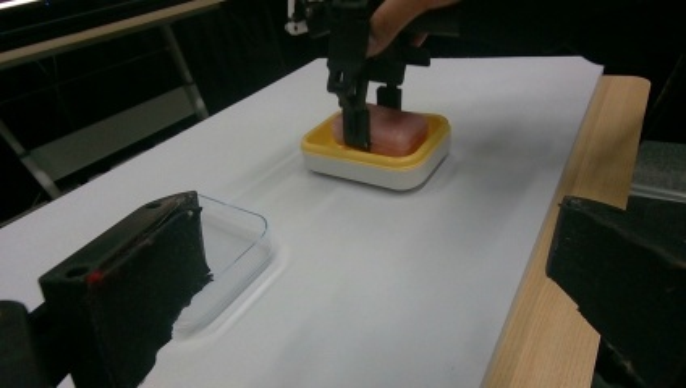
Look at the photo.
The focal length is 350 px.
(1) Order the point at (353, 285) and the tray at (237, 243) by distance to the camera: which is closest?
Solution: the point at (353, 285)
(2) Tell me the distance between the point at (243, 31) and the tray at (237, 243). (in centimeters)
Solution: about 193.6 centimeters
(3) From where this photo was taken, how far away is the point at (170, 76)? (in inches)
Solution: about 71.3 inches
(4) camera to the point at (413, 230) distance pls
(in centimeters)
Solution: about 26.6 centimeters
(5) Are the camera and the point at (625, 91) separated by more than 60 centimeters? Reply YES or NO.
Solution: NO
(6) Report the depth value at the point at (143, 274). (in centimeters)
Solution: about 6.5 centimeters
